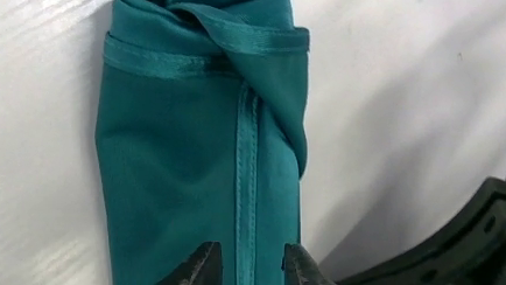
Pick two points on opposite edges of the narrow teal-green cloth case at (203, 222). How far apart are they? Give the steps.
Actual size ≈ 7.8 cm
Edge pixels: (107, 222), (298, 223)
Size in the image = √((298 - 107)² + (223 - 222)²) = 191 px
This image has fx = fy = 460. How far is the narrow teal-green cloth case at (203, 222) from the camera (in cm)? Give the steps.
Distance from the camera = focal length × actual size / size in the image = 460 × 7.8 / 191 = 18.8 cm
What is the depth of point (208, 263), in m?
0.121
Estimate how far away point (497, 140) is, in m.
0.296
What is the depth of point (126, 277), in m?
0.178
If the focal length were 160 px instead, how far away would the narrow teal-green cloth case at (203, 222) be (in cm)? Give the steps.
Distance from the camera = focal length × actual size / size in the image = 160 × 7.8 / 191 = 6.5 cm
